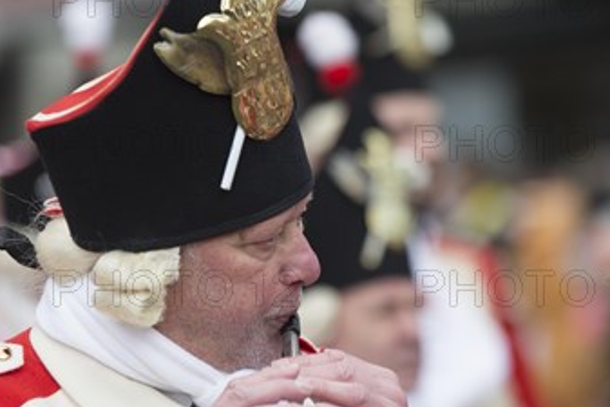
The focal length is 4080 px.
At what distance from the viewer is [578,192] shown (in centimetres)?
2385

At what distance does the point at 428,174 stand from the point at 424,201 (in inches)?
12.9

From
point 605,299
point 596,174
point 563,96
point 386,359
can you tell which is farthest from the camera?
point 563,96

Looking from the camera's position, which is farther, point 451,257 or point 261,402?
point 451,257

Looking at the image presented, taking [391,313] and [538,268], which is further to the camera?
[538,268]

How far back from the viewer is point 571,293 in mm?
19278

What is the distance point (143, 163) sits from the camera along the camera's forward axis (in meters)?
6.18

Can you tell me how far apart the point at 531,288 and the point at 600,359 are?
8.86 ft

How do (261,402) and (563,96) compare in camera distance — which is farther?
(563,96)

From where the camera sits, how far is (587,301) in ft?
64.1

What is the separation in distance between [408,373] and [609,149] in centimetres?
1709

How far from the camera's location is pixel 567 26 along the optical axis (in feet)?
98.8

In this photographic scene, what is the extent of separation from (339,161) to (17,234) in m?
4.78

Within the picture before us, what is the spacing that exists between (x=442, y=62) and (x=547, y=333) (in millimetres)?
12878

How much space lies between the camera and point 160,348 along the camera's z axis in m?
6.15

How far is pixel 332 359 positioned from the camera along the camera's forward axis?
226 inches

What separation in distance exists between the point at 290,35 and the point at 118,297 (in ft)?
82.3

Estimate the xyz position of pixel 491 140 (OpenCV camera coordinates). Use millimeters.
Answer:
(1422, -483, 31109)

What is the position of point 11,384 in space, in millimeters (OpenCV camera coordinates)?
(-443, 273, 6146)

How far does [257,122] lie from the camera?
615 cm

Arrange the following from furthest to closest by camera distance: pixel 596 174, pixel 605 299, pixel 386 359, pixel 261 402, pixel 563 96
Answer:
pixel 563 96 → pixel 596 174 → pixel 605 299 → pixel 386 359 → pixel 261 402

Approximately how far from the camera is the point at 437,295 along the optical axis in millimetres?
13456

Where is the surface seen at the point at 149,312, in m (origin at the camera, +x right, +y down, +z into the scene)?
(-0.23, 0.16, 6.06)
